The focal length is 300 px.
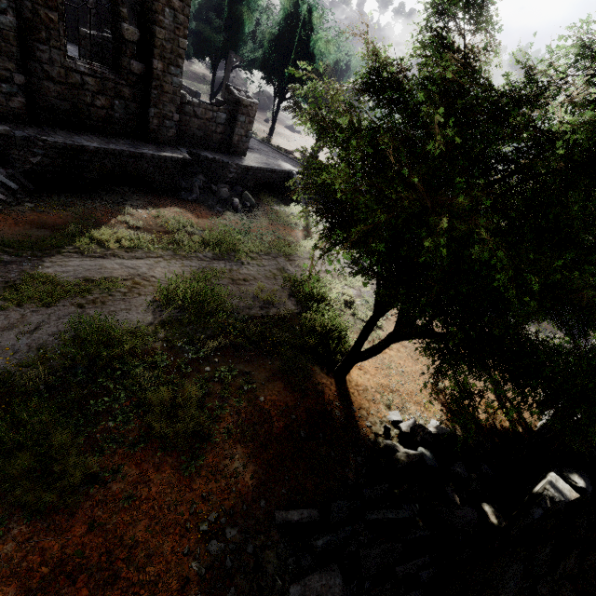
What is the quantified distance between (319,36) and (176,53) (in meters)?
24.0

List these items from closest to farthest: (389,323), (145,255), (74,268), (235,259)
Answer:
(74,268), (145,255), (235,259), (389,323)

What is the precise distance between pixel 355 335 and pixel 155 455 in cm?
659

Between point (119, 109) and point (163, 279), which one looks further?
point (119, 109)

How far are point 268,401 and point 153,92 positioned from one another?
512 inches

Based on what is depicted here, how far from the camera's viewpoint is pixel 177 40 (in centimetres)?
1160

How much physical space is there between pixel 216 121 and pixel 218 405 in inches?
578

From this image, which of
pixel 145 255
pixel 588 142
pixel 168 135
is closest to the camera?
pixel 588 142

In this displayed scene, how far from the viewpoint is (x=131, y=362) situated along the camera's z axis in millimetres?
5742

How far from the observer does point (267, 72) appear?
2859 cm

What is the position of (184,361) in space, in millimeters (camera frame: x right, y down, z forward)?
(-2388, 1346, 6289)

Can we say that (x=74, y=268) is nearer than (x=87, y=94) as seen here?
Yes

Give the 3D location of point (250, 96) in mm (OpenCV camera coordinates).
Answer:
(-2588, -10878, 16078)

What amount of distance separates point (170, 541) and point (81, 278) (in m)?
5.91

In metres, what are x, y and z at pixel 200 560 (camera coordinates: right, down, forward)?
(-1.28, 3.44, 3.91)

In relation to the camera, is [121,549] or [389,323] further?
[389,323]

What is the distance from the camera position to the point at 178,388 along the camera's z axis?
5.79 metres

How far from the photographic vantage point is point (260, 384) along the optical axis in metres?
6.65

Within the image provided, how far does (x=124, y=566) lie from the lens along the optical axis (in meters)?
3.61

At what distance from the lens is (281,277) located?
10859 mm

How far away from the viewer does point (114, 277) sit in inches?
294

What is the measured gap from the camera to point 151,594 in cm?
349

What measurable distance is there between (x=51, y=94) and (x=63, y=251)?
21.9ft
